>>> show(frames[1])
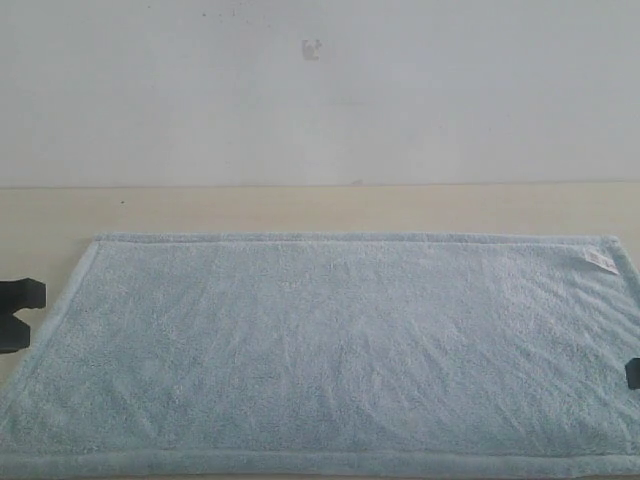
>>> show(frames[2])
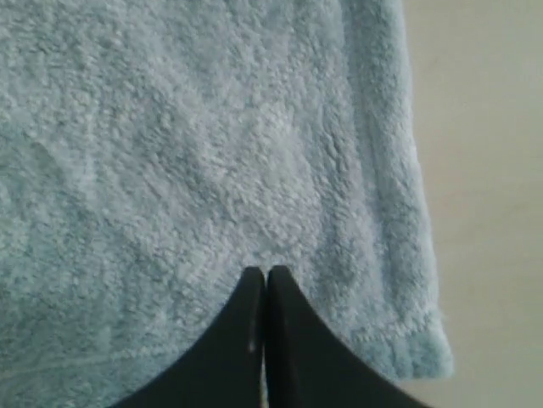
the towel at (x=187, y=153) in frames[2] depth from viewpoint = 6.0 in
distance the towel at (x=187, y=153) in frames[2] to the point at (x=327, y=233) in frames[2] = 2.3 in
